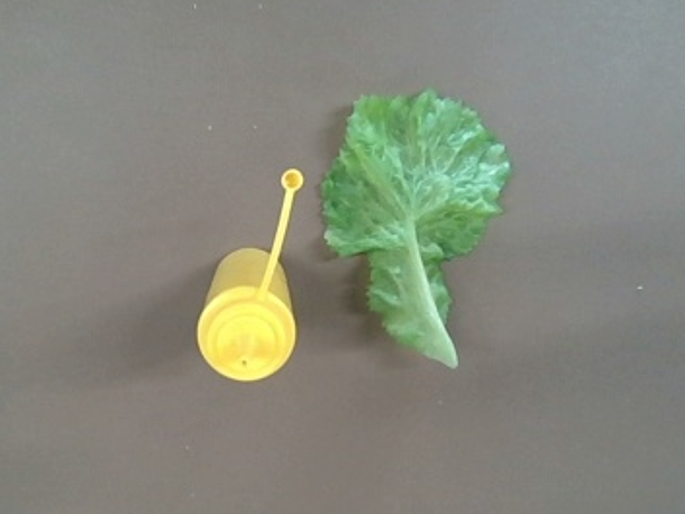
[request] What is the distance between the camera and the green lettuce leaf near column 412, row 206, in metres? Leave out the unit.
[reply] 0.478
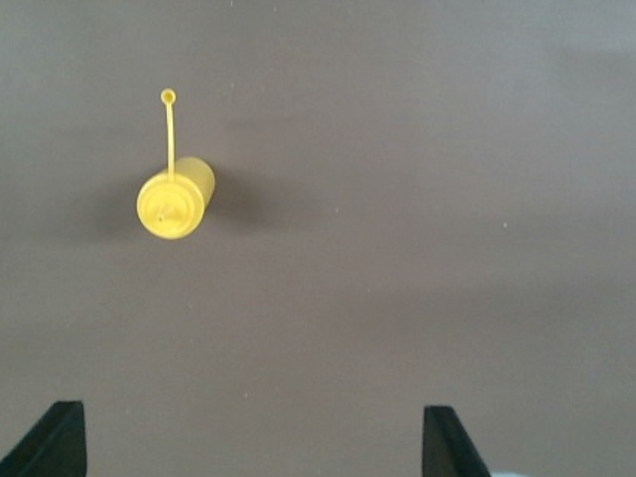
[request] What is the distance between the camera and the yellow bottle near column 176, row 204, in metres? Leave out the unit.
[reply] 0.396
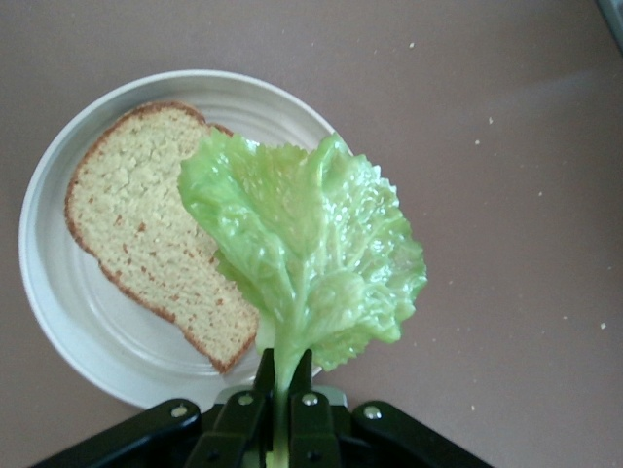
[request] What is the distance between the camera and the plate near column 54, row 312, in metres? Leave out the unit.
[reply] 0.208
